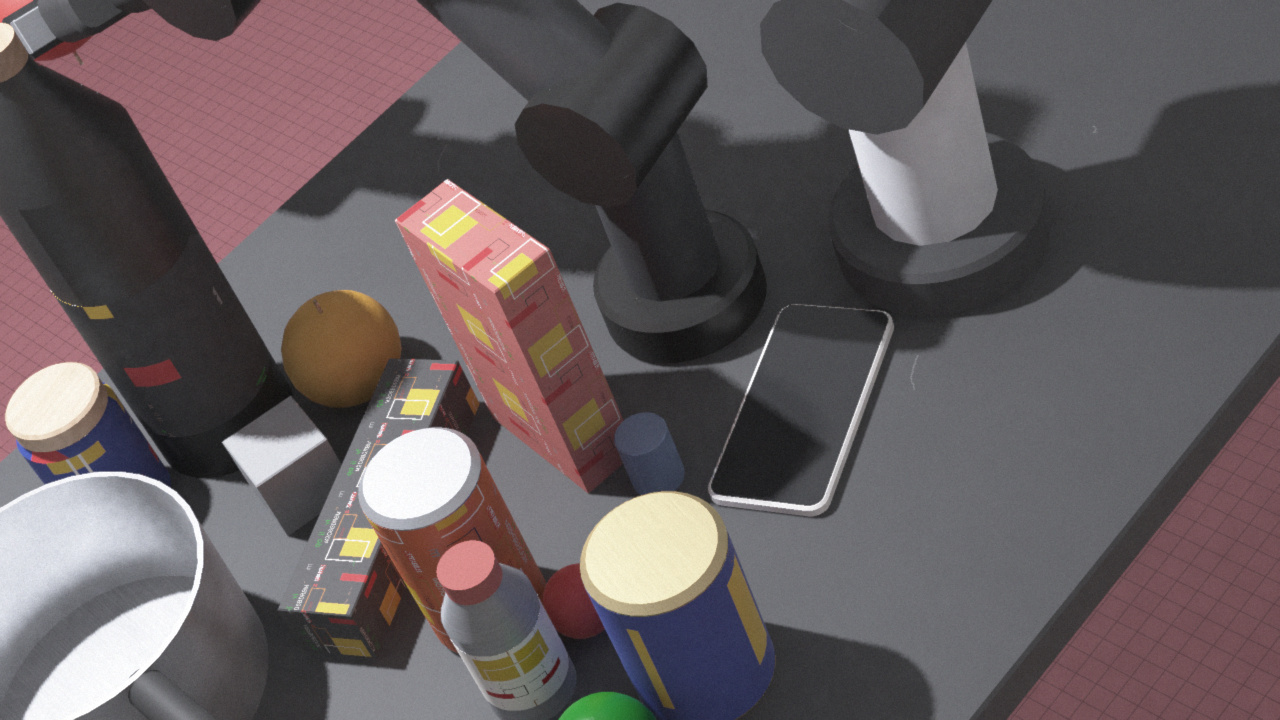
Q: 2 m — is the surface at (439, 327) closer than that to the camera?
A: yes
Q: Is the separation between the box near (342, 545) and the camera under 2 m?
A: yes
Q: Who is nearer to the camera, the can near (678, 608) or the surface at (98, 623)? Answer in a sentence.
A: Comparing the can near (678, 608) with the surface at (98, 623), the nearer to the camera is the can near (678, 608).
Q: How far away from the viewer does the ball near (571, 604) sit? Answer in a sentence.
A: From the lens, the ball near (571, 604) is about 1.15 m away.
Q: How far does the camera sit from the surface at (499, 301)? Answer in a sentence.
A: The estimated depth of the surface at (499, 301) from the camera is 1.13 m.
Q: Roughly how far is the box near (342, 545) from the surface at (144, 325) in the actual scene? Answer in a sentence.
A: A straight line from the box near (342, 545) to the surface at (144, 325) would be 0.17 m long.
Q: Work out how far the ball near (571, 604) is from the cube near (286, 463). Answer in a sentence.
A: The ball near (571, 604) and the cube near (286, 463) are 0.21 m apart.
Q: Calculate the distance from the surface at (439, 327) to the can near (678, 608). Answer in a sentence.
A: Going straight from the surface at (439, 327) to the can near (678, 608) covers 0.38 m.
